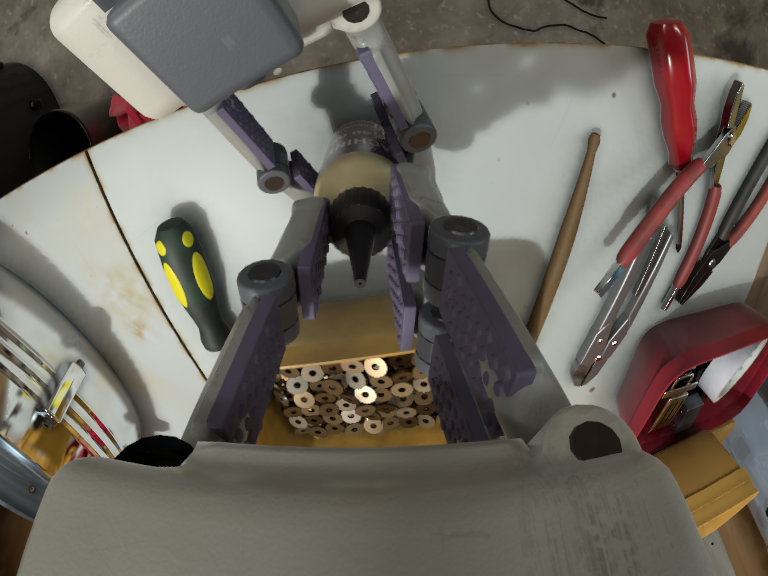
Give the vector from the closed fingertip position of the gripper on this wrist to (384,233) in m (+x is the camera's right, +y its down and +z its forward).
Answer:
(0.008, -0.003, 0.004)

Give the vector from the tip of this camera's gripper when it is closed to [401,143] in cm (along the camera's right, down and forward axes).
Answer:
(1.5, -3.9, 1.1)

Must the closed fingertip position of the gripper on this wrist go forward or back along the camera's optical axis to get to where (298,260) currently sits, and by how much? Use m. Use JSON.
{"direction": "back", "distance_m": 0.023}

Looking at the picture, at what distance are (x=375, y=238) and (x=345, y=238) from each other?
0.40 inches

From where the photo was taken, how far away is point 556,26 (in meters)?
0.76

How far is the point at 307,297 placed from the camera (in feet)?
0.34

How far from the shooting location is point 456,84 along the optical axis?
194 millimetres

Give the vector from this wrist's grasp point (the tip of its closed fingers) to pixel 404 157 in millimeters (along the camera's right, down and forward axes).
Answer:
(16, -37, 19)

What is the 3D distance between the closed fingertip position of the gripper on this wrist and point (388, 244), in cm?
1.4

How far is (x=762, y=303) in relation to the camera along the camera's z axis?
31.8 centimetres

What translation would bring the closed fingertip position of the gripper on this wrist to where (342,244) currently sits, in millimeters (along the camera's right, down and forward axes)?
(-6, 0, 6)

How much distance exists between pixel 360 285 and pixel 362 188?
4.4 centimetres

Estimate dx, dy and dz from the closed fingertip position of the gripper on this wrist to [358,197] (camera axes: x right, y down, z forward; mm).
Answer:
(0, -15, 0)

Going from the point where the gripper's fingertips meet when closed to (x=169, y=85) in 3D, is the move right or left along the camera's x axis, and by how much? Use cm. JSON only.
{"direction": "left", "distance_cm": 4.0}

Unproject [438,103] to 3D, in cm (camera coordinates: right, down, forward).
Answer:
(3.1, -10.4, 20.1)

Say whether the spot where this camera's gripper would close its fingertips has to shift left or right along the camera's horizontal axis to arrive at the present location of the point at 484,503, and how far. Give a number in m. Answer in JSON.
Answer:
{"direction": "right", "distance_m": 0.018}

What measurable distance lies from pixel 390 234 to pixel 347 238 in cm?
2.1

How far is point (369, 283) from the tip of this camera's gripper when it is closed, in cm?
14.2

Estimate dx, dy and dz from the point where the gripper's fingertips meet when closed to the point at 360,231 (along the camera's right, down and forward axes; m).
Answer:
(0.001, -0.003, -0.005)

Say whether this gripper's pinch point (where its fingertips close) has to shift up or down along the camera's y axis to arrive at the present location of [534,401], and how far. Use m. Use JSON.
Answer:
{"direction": "down", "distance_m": 0.033}
